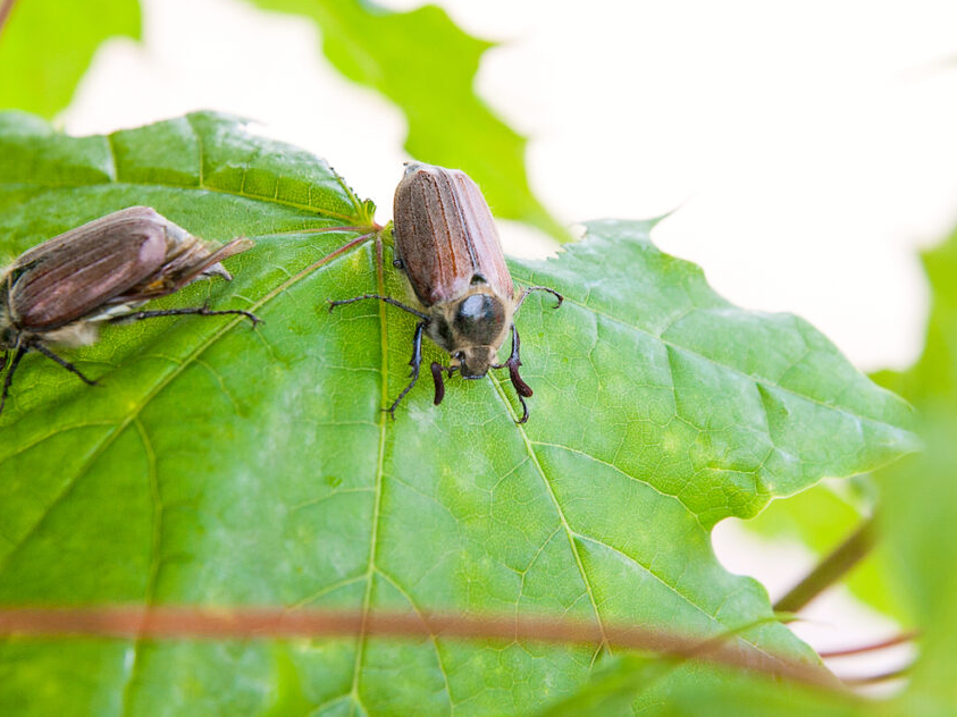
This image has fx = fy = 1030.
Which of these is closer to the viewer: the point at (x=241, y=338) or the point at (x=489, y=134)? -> The point at (x=241, y=338)
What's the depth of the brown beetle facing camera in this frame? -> 9.5 cm
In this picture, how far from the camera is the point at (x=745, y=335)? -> 8.7 cm
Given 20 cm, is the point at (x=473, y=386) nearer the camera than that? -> Yes
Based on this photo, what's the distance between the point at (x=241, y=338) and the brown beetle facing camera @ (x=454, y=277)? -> 2.6 cm
